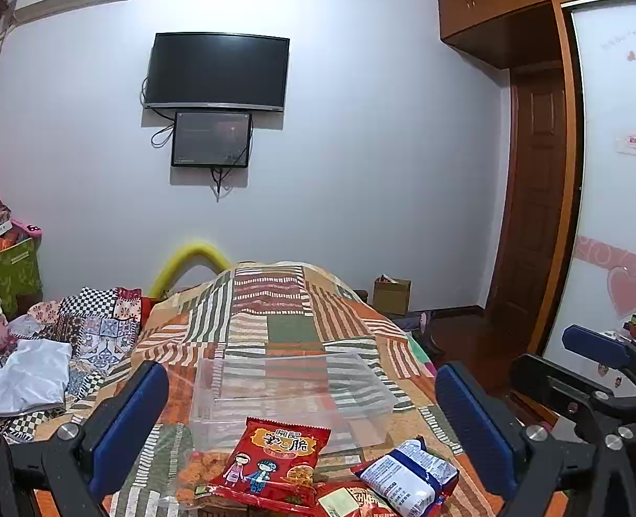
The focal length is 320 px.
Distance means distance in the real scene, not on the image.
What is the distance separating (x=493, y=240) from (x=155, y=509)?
8.532ft

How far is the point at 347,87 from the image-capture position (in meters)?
1.679

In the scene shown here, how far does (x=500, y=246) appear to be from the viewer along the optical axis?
86.40 inches

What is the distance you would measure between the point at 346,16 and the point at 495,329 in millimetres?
2395

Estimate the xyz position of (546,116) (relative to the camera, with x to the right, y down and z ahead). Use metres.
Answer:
(1.617, -1.012, 1.668)

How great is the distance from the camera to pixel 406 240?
6.737 ft

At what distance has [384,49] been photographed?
168.0 centimetres

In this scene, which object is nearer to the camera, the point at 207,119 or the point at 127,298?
the point at 127,298

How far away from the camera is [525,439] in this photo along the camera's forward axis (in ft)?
0.196

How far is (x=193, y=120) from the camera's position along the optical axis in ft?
4.643

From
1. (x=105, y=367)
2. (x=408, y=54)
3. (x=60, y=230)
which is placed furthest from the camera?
(x=408, y=54)

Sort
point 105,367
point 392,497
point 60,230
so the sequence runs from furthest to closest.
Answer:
point 60,230
point 105,367
point 392,497

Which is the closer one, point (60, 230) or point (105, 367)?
point (105, 367)

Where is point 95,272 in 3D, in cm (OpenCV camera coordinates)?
(-124.2, 6.4, 149.0)

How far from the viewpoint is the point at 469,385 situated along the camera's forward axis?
8.7 cm

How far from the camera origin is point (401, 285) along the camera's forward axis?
67.47 inches

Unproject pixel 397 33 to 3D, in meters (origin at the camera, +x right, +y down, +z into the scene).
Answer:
(0.532, -1.464, 1.672)

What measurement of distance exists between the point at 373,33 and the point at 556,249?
160.5cm

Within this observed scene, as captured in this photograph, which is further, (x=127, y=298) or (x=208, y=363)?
(x=127, y=298)

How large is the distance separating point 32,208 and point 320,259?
1.776 meters

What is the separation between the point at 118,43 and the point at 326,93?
1240 mm

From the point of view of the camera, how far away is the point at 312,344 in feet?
2.148

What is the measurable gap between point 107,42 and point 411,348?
2032 millimetres
